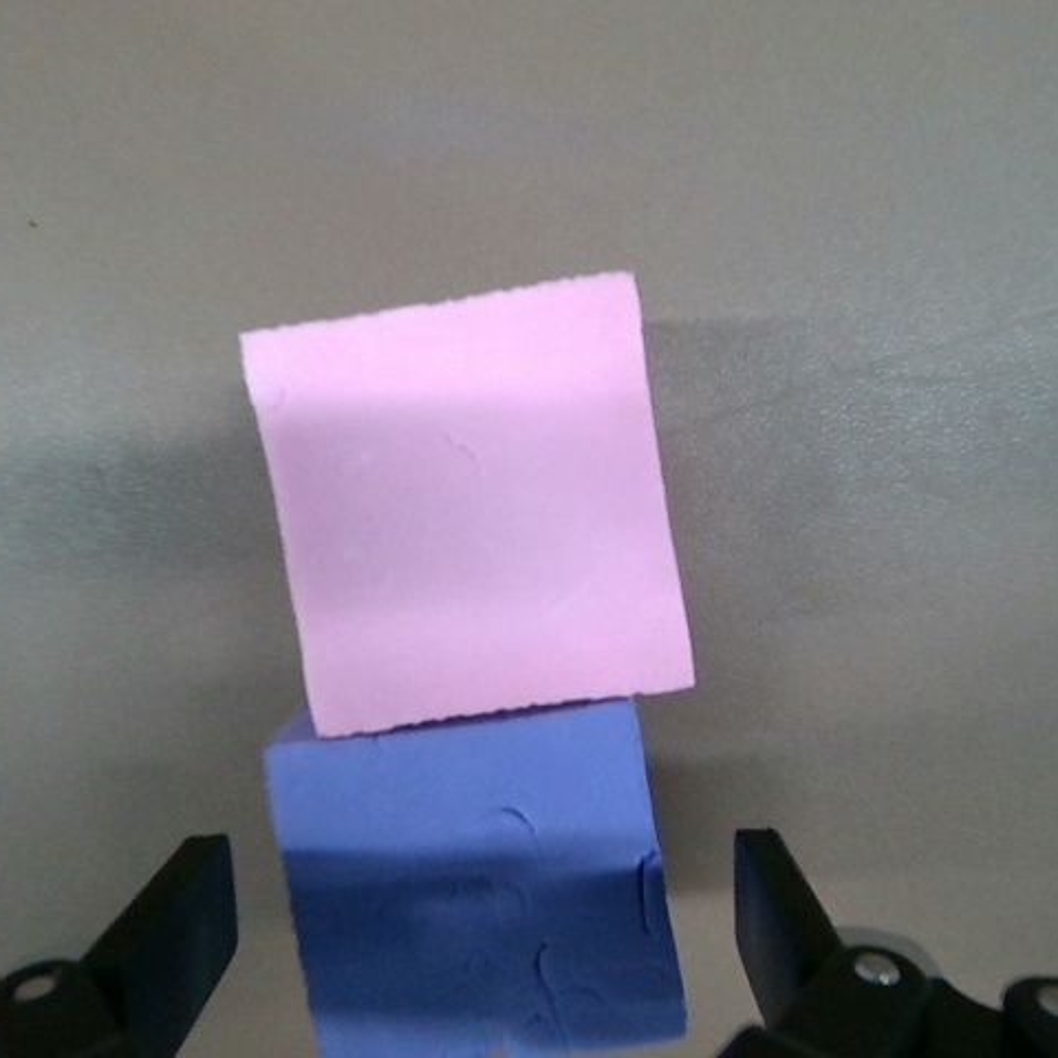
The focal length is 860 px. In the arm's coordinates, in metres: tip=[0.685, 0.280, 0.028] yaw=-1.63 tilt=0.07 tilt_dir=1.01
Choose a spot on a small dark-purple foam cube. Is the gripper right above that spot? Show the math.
Small dark-purple foam cube: pixel (472, 895)
Spot straight below the gripper: (486, 842)
Gap right in the image ≈ 0.002 m
Gap up in the image ≈ 0.008 m (as if seen from straight overhead; perspective puts the point's pixel below the landing spot)
Image right, in the arm's axes = (cos(yaw), sin(yaw)) = (cos(-1.63), sin(-1.63)) = (-0.059, -0.998)
Image up, in the arm's axes = (-sin(yaw), cos(yaw)) = (0.998, -0.059)
Move = gap right × image right + gap up × image up = 0.002 × (-0.059, -0.998) + 0.008 × (0.998, -0.059) = (0.008, -0.002) m
Goal = tip + move = (0.685, 0.280) + (0.008, -0.002) = (0.693, 0.278) m
Length of the move = √(0.008² + (-0.002)²) = 0.008 m
Lined up (within 0.02 m)? 0.008 < 0.02, so yes
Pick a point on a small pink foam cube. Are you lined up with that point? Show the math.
Small pink foam cube: pixel (463, 503)
Spot straight below the gripper: (486, 842)
Gap right in the image ≈ 0.002 m
Gap up in the image ≈ 0.067 m
Image right, in the arm's axes = (cos(yaw), sin(yaw)) = (cos(-1.63), sin(-1.63)) = (-0.059, -0.998)
Image up, in the arm's axes = (-sin(yaw), cos(yaw)) = (0.998, -0.059)
Move = gap right × image right + gap up × image up = 0.002 × (-0.059, -0.998) + 0.067 × (0.998, -0.059) = (0.067, -0.006) m
Goal = tip + move = (0.685, 0.280) + (0.067, -0.006) = (0.752, 0.274) m
Length of the move = √(0.067² + (-0.006)²) = 0.067 m
Lined up (within 0.02 m)? 0.067 ≥ 0.02, so no
